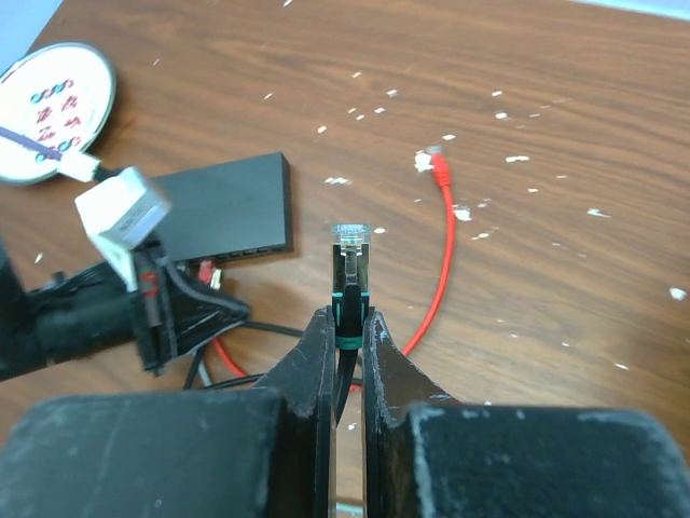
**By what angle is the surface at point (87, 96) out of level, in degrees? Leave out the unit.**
8

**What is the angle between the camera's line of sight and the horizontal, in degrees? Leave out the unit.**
69

